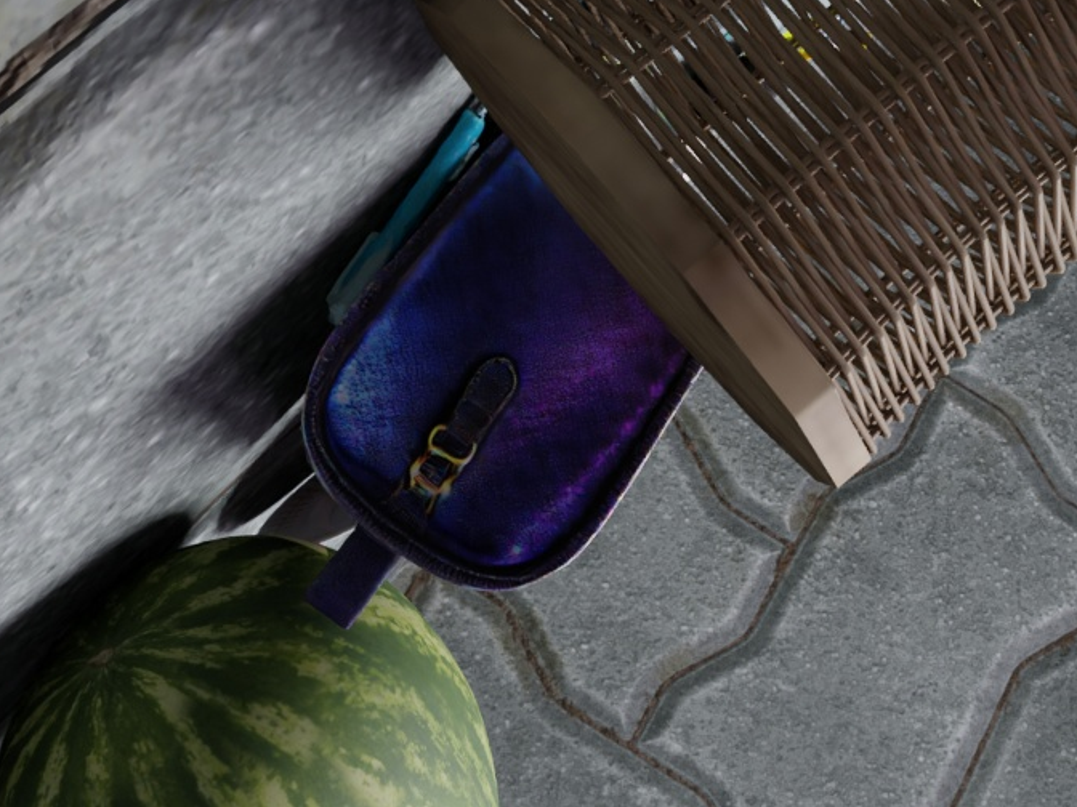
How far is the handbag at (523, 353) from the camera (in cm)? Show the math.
Edge pixels: (605, 255), (310, 603)
True span ≈ 20.0 cm
Span in the image = √((605 − 310)² + (603 − 255)²) = 456 px
Focal length ≈ 1470 px
Depth = focal length × true span ÷ span in the image = 1470 × 20.0 ÷ 456 = 64.5 cm
